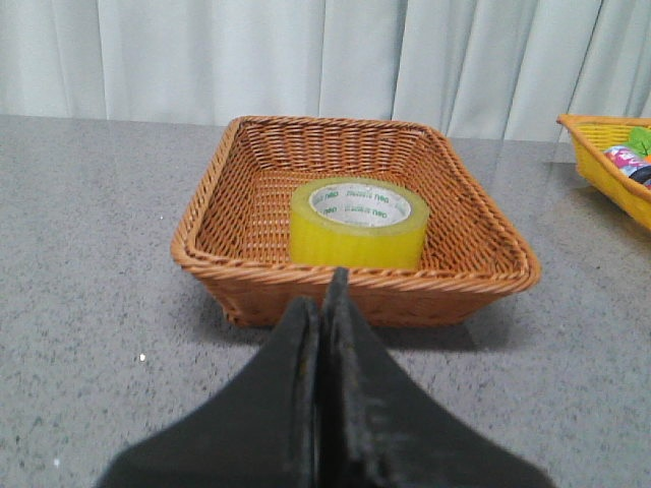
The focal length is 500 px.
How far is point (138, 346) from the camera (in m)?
0.326
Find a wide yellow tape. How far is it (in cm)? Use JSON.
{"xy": [360, 228], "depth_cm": 35.7}
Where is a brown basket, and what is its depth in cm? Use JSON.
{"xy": [231, 238], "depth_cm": 41.3}
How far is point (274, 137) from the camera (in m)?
0.586
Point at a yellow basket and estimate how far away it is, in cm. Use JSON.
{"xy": [613, 127], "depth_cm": 65.6}
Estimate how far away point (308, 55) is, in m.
0.724
